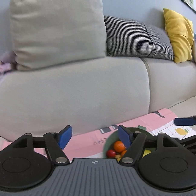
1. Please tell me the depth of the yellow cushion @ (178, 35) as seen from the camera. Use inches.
It's 21.1 inches away.
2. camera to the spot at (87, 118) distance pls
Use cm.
Roughly 46.3 centimetres from the viewpoint.
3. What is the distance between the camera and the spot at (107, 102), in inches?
Depth: 18.9 inches.
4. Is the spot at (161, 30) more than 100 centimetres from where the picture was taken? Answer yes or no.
No
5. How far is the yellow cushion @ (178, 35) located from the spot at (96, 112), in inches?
Best guess: 29.6 inches.
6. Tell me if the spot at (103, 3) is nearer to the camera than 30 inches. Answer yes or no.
Yes
